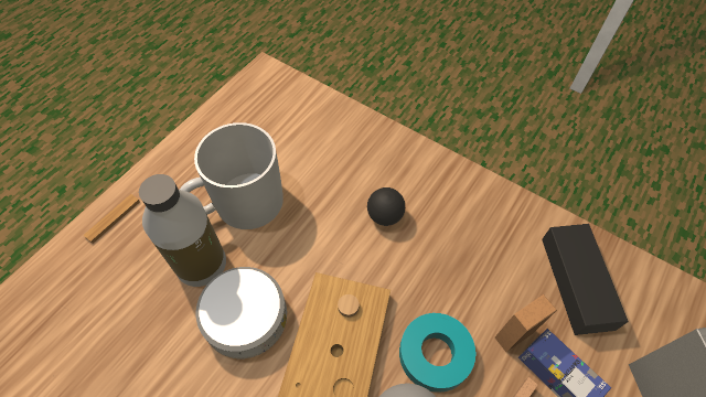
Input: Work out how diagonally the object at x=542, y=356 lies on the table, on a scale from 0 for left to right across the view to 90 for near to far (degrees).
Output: 49°
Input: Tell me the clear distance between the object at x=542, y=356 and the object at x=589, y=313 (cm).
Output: 3 cm
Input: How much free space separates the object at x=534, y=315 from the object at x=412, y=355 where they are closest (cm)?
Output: 3 cm
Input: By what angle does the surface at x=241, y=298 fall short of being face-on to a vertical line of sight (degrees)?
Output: 0°
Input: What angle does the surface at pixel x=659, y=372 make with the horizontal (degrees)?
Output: 90°
